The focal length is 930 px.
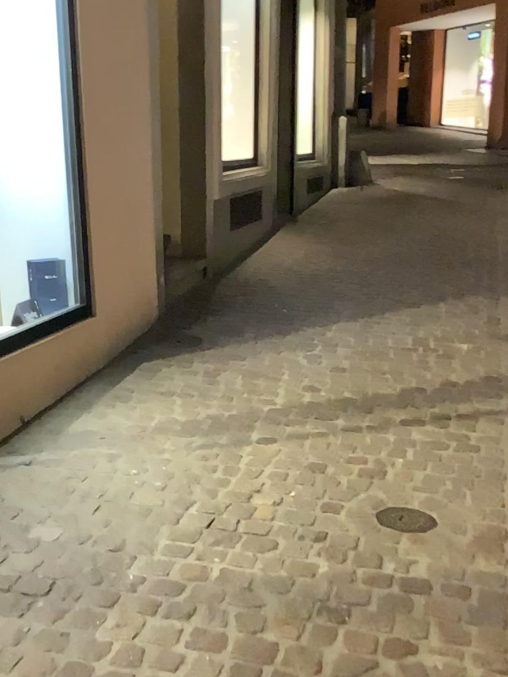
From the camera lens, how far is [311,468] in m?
3.30

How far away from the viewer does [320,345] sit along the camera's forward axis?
491cm

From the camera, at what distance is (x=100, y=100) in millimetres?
4558

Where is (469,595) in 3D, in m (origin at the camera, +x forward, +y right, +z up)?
(2.48, 0.59, -0.70)

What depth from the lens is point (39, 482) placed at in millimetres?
3155

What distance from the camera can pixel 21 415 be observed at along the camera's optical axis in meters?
3.76

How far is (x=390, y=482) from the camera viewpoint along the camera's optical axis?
10.5ft

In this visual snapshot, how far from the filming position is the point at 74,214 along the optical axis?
14.4ft

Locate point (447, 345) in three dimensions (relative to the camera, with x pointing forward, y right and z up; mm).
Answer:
(4878, 1013, -41)

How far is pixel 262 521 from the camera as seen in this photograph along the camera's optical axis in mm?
2891

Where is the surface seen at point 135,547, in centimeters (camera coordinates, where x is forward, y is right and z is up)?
(270, -35, -62)

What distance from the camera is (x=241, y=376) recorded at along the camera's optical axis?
4394 millimetres

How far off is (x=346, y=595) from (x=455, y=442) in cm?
123
